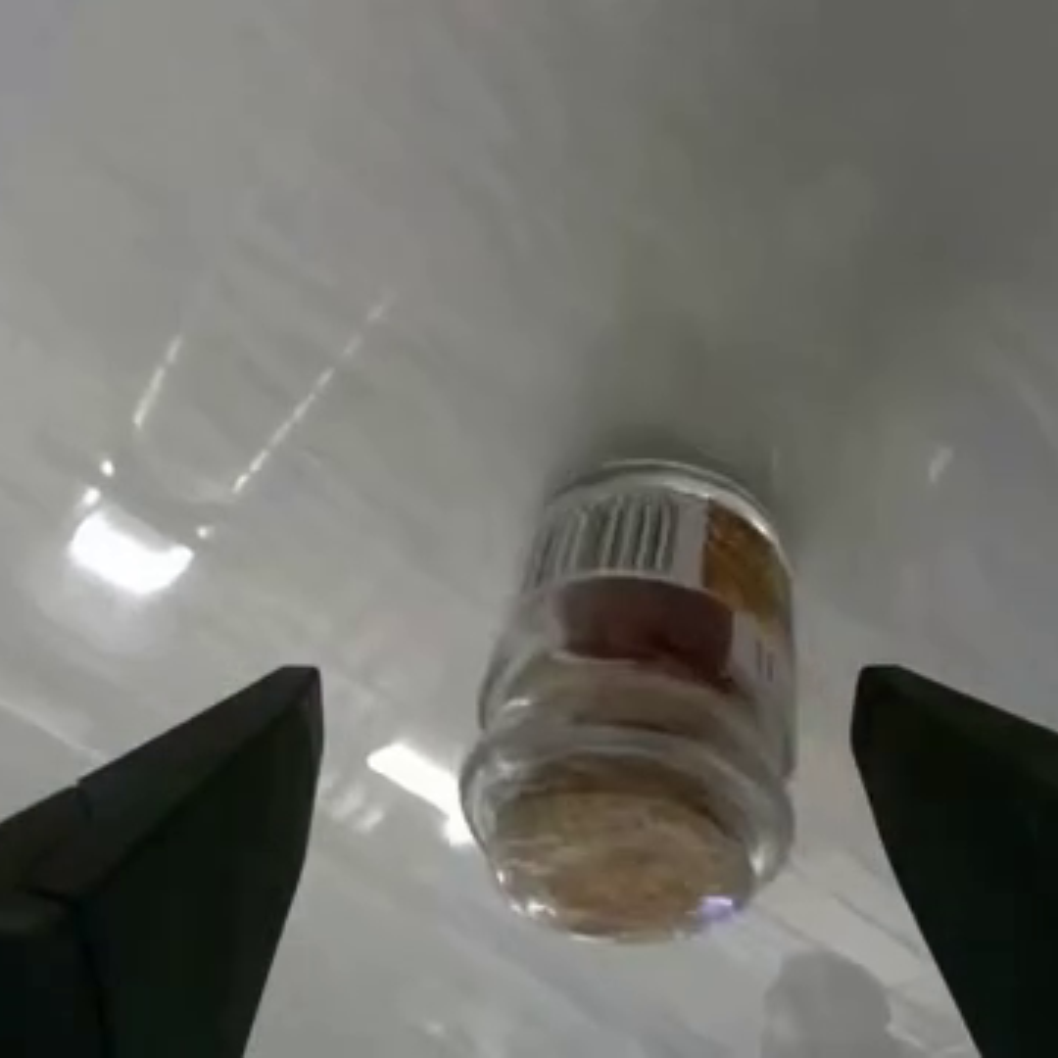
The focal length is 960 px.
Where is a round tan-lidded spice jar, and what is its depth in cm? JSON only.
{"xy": [630, 706], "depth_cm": 10.6}
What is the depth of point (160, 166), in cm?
12.5
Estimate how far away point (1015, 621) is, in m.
0.144
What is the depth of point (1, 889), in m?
0.059
